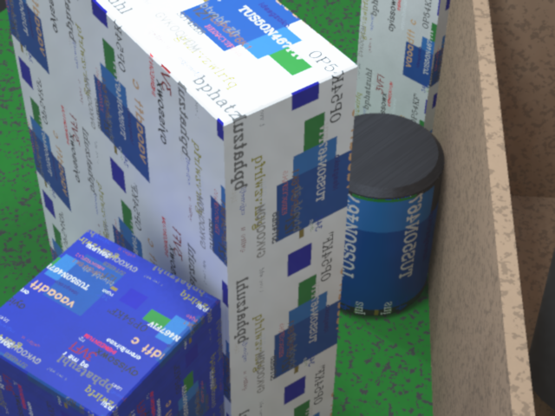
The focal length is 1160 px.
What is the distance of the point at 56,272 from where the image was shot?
1.620 ft

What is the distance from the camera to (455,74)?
0.652 meters

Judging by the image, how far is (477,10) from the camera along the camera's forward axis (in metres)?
0.584

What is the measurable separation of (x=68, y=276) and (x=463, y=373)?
0.192m

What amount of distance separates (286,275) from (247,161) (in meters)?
0.078

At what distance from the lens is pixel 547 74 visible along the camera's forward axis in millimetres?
728

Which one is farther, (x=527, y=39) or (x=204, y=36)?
(x=527, y=39)

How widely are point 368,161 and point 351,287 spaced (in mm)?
86

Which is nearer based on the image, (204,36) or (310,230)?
(204,36)

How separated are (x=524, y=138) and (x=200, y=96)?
391mm

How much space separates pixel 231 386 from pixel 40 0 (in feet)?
0.636

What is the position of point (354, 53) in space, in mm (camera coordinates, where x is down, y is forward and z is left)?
(-123, 922, -61)

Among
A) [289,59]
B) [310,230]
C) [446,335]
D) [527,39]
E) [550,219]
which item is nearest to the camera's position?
[289,59]

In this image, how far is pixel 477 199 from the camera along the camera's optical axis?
0.532 m

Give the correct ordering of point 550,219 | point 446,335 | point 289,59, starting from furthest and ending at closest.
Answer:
point 550,219 → point 446,335 → point 289,59

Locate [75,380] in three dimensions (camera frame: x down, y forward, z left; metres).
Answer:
(0.067, 0.453, 0.079)

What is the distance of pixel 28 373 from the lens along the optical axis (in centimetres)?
45.6

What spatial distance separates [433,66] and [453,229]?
0.187 m

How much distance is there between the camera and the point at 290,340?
1.735ft

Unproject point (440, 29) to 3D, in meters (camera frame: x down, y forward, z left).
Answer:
(-0.116, 0.756, -0.107)

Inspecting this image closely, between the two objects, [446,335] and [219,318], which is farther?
[446,335]

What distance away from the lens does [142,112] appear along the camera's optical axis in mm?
473

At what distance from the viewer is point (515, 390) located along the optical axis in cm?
41.6
